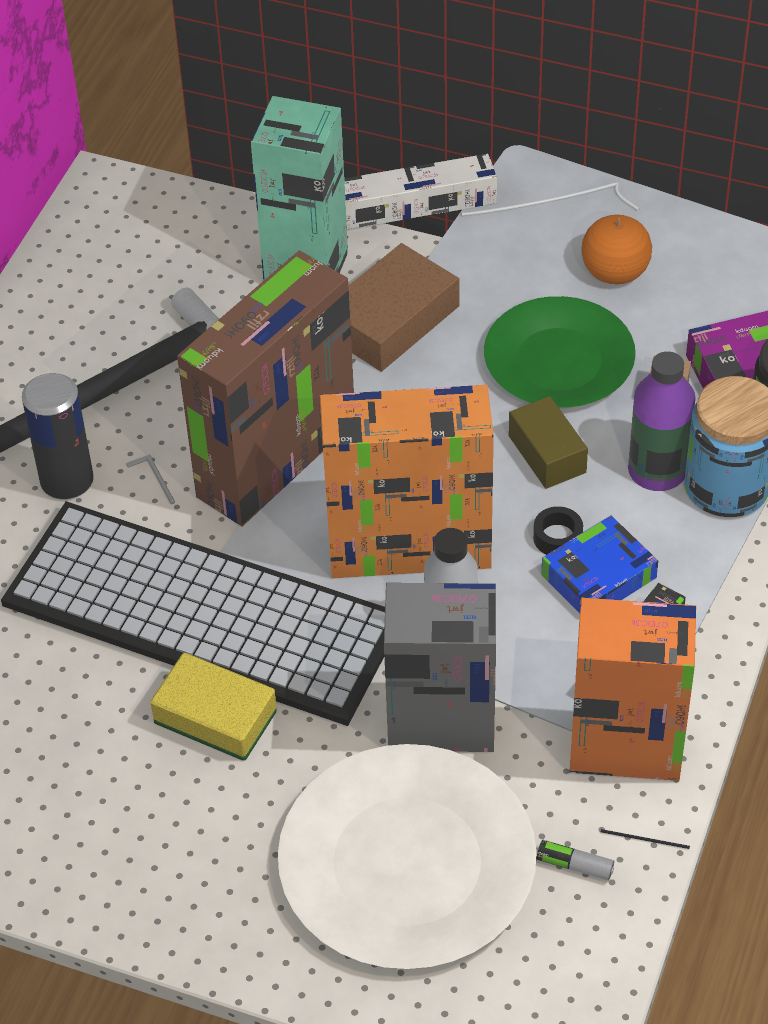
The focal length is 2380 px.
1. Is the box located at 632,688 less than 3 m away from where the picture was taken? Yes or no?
Yes.
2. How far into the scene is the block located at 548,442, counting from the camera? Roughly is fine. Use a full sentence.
Judging by eye, the block located at 548,442 is 2.3 m from the camera.
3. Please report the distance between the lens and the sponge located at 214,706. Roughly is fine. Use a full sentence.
From the lens, the sponge located at 214,706 is about 2.1 m away.
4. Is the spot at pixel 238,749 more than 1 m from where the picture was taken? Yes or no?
Yes.
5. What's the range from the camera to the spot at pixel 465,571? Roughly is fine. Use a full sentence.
The spot at pixel 465,571 appears at a camera distance of 2.1 m.
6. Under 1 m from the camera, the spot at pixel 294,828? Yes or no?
No.
